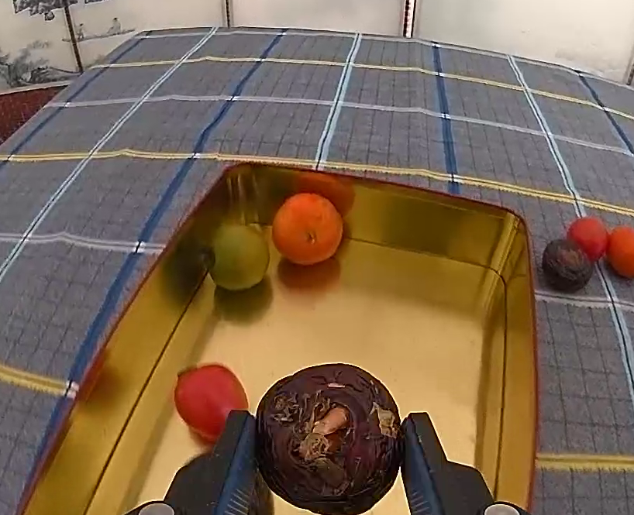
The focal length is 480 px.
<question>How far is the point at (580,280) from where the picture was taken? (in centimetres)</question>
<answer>26.1 centimetres.</answer>
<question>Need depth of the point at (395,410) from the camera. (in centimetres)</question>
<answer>11.0 centimetres.</answer>
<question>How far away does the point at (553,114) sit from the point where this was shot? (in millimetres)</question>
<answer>453 millimetres.</answer>
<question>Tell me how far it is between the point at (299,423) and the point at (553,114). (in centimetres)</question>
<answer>47.7 centimetres.</answer>
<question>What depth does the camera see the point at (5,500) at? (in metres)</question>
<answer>0.174 metres.</answer>
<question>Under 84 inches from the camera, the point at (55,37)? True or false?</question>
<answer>True.</answer>
